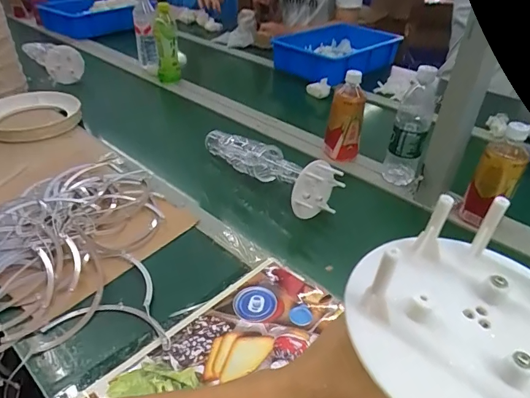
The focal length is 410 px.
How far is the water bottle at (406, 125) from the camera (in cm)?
77.1
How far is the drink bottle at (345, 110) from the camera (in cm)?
85.4
